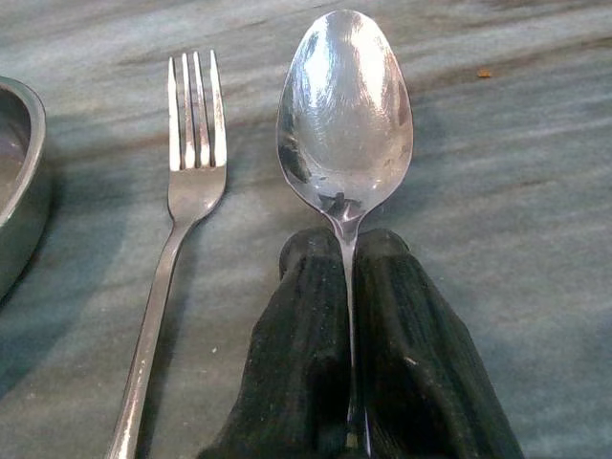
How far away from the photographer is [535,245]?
0.105 metres

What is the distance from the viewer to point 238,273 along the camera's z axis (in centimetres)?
11.4

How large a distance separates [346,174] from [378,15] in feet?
0.371

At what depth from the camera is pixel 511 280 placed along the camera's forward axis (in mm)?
101

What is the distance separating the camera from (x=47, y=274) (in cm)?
12.5

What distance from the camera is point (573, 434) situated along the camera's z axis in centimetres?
8.0

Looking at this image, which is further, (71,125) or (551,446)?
(71,125)

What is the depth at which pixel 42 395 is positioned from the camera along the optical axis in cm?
10.3

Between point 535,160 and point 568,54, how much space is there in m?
0.058

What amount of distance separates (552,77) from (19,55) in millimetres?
281

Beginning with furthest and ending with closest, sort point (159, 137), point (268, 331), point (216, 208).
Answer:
point (159, 137) > point (216, 208) > point (268, 331)

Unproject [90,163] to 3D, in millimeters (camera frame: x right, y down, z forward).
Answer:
(-86, -24, 154)

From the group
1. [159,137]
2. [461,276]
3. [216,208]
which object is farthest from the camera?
[159,137]

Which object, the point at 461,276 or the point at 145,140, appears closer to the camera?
the point at 461,276

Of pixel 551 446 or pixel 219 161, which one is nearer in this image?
pixel 551 446

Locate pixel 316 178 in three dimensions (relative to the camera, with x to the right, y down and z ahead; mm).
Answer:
(3, -14, 116)

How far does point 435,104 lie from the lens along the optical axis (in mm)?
142

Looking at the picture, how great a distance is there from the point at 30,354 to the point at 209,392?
0.057 m

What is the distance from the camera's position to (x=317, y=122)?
0.387 feet

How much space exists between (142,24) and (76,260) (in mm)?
164

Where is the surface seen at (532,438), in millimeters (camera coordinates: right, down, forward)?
(47, 45, 81)

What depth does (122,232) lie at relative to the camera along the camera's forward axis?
0.130 m

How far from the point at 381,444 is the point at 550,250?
0.071 meters
